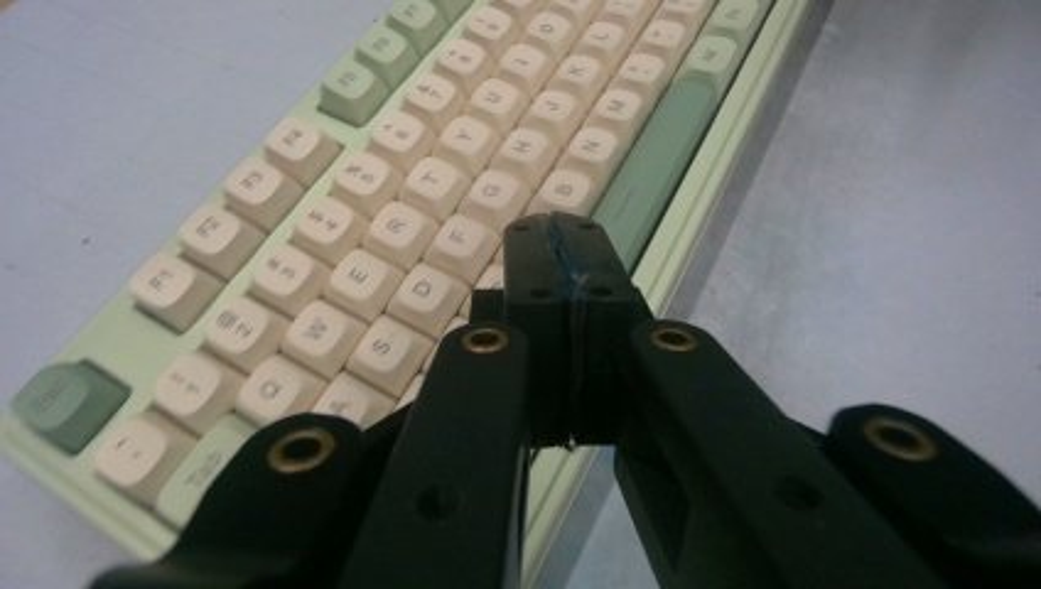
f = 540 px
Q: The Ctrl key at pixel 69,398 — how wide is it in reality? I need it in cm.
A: Close to 2.0 centimetres.
